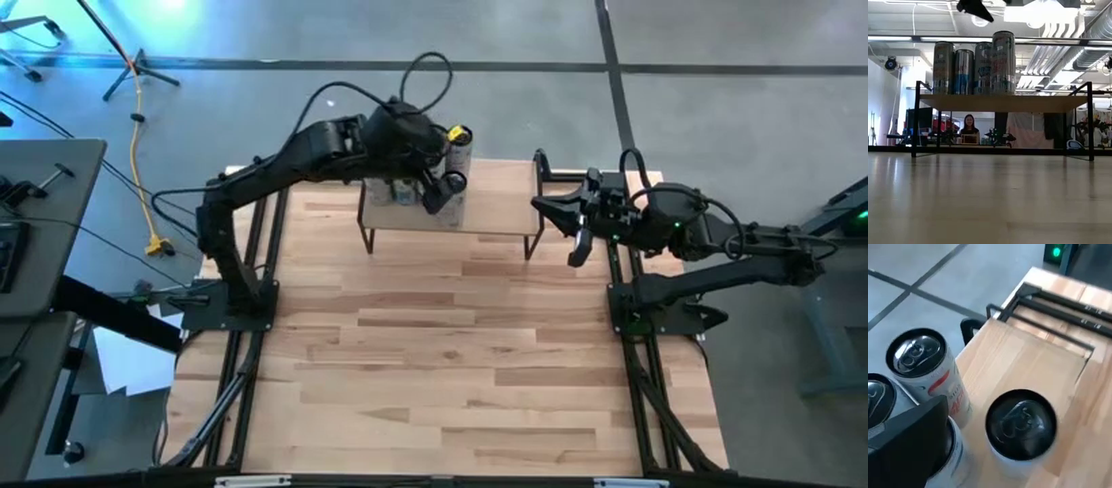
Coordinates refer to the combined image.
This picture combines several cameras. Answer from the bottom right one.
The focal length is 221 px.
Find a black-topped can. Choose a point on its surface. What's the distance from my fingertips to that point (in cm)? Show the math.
Where the fingertips would meet: pixel (1031, 406), depth ≈ 11.0 cm
Black-topped can: pixel (1020, 424), depth ≈ 16.2 cm
Forward = object depth − fingertip depth = 16.2 − 11.0 = 5.2 cm
Right of the fingertips ≈ -0.3 cm
Down from the fingertips ≈ 2.2 cm
Straight-line distance = √(forward² + right² + down²) = √(5.2² + (-0.3)² + 2.2²) = 5.7 cm
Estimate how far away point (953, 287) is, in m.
1.95
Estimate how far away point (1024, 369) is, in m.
0.37
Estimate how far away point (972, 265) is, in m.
2.12
